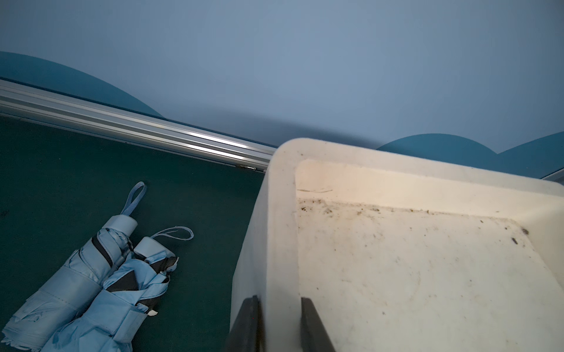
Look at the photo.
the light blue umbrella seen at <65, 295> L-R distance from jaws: 245 mm left
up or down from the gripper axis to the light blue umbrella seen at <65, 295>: down
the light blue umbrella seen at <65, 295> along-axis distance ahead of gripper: 89 mm
